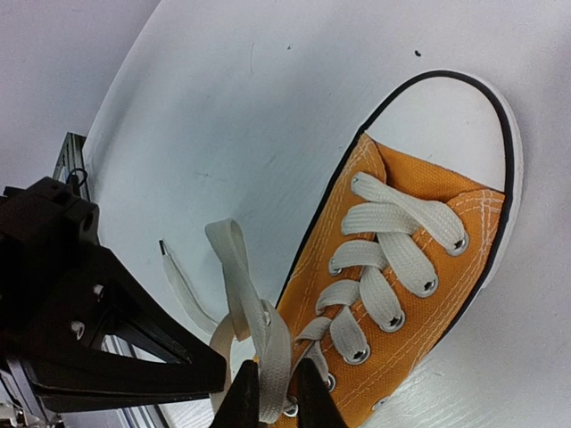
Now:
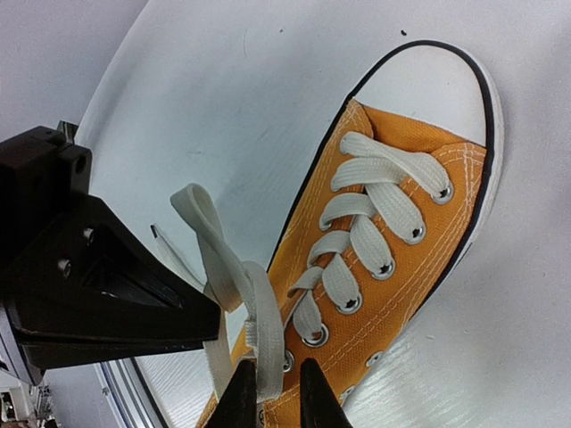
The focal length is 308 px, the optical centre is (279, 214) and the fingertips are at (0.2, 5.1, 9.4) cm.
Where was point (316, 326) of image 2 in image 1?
[323, 375]
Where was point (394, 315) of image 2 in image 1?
[402, 364]
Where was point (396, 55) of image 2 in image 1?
[411, 87]
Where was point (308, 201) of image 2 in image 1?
[317, 240]
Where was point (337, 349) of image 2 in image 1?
[344, 397]
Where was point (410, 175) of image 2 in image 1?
[424, 226]
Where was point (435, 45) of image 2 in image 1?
[454, 76]
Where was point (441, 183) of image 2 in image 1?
[456, 235]
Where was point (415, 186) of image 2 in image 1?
[429, 238]
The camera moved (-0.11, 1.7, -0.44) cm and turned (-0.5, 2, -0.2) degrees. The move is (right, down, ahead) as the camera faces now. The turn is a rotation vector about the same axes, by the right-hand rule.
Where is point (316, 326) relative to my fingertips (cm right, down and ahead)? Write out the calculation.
Match in image 1: (323, 375)
Lens distortion: too large to triangulate
Depth by eye ≈ 10.4 cm
Right of the camera ≈ 1.3 cm
Down from the camera ≈ 4.0 cm
Offset = (right, down, depth) - fingertips = (1.3, 4.0, 10.4) - (0.2, 5.1, 9.4) = (1.1, -1.1, 1.0) cm
Would closing now pinch that exact spot? maybe
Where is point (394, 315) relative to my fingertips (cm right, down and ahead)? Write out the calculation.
Match in image 1: (402, 364)
Lens distortion: too large to triangulate
Depth by eye ≈ 10.4 cm
Right of the camera ≈ 4.3 cm
Down from the camera ≈ 3.7 cm
Offset = (right, down, depth) - fingertips = (4.3, 3.7, 10.4) - (0.2, 5.1, 9.4) = (4.1, -1.4, 1.0) cm
Would closing now pinch that exact spot? no
